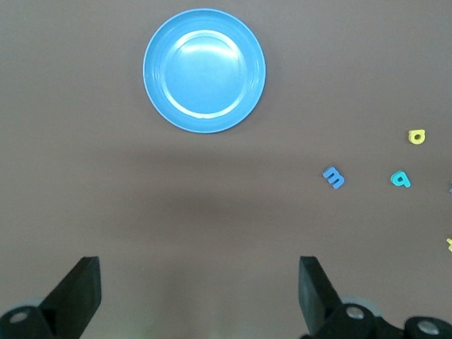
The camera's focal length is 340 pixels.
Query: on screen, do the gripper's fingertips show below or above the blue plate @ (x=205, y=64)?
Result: below
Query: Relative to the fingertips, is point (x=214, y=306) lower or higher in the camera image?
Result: lower
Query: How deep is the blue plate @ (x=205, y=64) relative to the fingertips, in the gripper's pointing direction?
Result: 407 mm
